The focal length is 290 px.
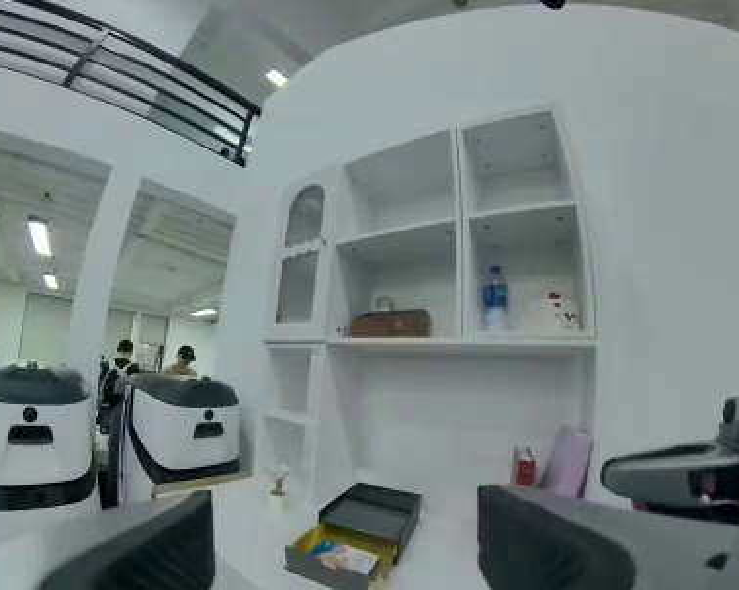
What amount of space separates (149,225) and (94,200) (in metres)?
0.76

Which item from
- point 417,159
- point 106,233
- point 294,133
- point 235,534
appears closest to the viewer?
point 235,534

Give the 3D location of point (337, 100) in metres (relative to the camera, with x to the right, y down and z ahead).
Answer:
(-0.199, -1.324, 1.873)

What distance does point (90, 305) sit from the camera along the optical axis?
1.36 m

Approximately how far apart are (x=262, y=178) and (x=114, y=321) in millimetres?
3383

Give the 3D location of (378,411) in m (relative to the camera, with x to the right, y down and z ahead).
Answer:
(0.035, 0.419, 1.005)

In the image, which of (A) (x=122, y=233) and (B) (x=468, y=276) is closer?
(B) (x=468, y=276)

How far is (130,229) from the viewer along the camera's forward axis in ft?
8.50

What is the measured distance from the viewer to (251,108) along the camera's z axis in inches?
110.69

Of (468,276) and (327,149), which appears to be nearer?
(468,276)

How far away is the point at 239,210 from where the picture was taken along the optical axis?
7.549ft

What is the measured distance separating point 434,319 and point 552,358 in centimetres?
38.6

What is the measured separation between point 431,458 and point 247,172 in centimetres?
258.5

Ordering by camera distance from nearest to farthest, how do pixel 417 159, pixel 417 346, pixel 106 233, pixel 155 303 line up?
pixel 417 346
pixel 417 159
pixel 106 233
pixel 155 303

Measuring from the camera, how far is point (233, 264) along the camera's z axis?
6.920ft

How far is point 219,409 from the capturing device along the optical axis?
126.3 cm

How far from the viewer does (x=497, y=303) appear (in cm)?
83.3

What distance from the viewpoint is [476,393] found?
852mm

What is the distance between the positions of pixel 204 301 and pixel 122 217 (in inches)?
101.42

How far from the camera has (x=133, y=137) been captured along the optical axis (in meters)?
1.68

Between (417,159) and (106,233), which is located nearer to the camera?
(417,159)

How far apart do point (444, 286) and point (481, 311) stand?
8.12 inches

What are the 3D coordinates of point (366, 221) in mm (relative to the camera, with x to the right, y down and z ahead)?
(-10, -286, 1152)
